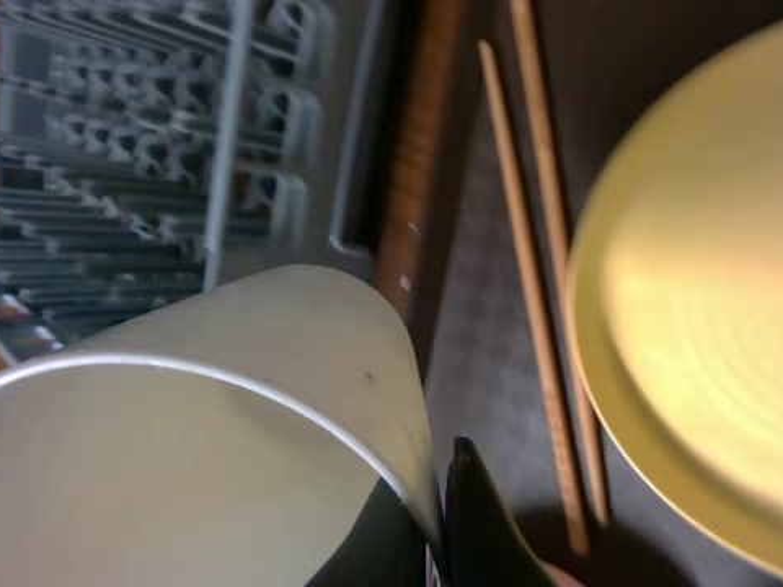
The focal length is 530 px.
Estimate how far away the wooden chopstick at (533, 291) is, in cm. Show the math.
Real size ≈ 24.3 cm
Edge pixels: (488, 45), (583, 555)
Size in pixels = √((583 − 488)² + (555 − 45)²) = 519 px
Distance = focal length × real size ÷ size in pixels = 530 × 24.3 ÷ 519 = 24.8 cm
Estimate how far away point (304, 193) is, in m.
0.264
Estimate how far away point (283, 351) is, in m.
0.079
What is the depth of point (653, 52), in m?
0.215
